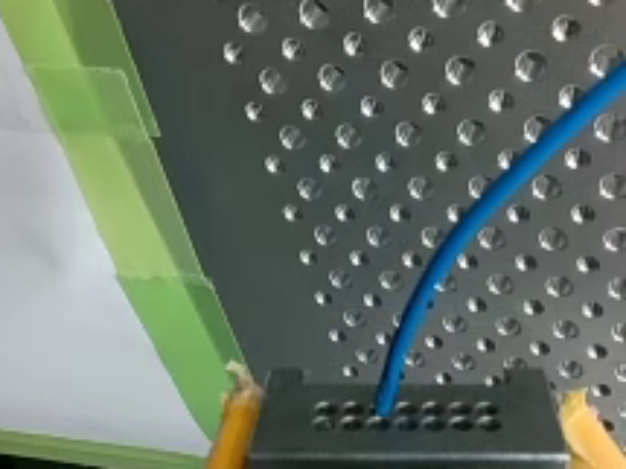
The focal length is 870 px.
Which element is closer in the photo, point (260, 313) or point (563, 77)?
point (563, 77)

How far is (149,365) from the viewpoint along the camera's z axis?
0.409m

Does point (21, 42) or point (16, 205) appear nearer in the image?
point (21, 42)

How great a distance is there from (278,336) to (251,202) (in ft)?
0.225

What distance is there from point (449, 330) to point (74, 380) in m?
0.211

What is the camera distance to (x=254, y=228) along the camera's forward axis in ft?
1.062

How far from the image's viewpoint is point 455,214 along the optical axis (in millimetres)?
285

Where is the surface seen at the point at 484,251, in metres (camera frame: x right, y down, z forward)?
(0.057, 0.006, 0.289)

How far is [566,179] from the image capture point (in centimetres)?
26.0

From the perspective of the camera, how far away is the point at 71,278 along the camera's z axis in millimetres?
386

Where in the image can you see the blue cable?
(543, 150)

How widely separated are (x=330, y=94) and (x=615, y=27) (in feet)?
0.286

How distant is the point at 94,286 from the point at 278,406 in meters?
0.288

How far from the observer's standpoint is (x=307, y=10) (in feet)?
0.848

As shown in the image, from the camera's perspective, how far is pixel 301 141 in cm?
29.0

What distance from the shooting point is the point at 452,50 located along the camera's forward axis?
248mm

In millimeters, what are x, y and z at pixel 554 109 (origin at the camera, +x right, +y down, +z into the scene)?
(69, -36, 247)

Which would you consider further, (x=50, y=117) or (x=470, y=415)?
(x=50, y=117)
